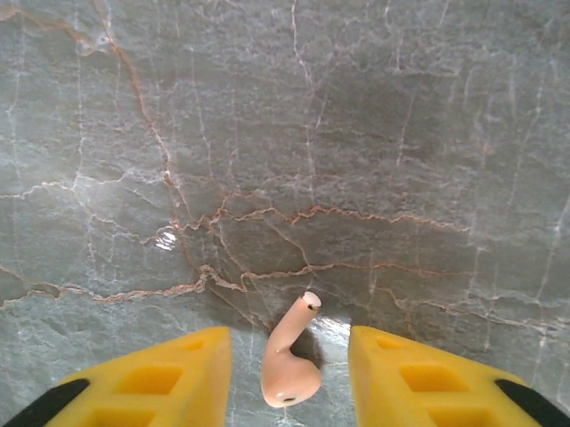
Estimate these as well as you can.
Q1. How far away from the viewer does point (226, 49) sit? (Unit: cm)
A1. 8.1 cm

Q2. From this vantage point, how far off is point (392, 39)? (Unit: cm)
A2. 7.3 cm

Q3. Which one is more distant from the lens: point (400, 69) or point (66, 362)?
A3. point (66, 362)

Q4. i need the depth for point (177, 99)
(Unit: cm)
A4. 8.7 cm

Q5. What is the distance between the camera and point (356, 68)? (Unit: cm)
A5. 7.6 cm

